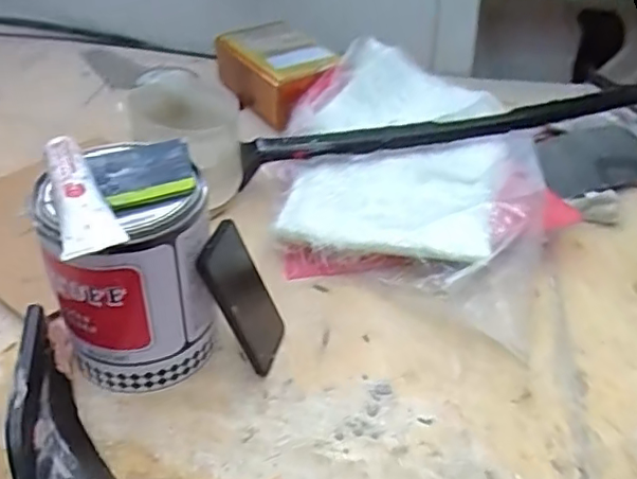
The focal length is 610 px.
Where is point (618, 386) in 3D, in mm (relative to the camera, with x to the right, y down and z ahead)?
(329, 161, 664)

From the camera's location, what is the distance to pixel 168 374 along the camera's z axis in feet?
2.12

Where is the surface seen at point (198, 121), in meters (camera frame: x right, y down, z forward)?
(-0.201, -0.197, 1.013)

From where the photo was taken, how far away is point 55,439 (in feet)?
1.86

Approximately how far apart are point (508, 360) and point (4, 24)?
135.6 cm

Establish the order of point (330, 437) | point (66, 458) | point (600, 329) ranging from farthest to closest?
point (600, 329), point (330, 437), point (66, 458)

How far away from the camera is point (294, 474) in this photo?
1.906ft

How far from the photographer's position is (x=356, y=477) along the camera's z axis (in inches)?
22.84

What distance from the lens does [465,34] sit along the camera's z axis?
4.254 ft

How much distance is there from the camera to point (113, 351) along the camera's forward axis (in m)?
0.60

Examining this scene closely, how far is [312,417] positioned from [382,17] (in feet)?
3.10

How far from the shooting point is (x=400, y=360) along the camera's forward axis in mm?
691

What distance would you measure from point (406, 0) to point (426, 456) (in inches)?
38.69

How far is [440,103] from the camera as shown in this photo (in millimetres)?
1045

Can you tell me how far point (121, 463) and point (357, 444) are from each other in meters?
0.23

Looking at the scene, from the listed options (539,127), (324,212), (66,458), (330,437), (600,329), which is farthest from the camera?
(539,127)

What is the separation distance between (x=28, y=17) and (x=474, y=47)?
982mm

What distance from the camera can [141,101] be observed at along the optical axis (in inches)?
34.65

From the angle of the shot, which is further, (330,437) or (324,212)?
(324,212)

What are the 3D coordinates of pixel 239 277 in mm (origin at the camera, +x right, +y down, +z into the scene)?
(-106, 51, 815)

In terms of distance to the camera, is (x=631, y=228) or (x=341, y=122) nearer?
(x=631, y=228)

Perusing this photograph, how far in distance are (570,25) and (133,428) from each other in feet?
4.15

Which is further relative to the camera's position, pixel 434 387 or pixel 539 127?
pixel 539 127
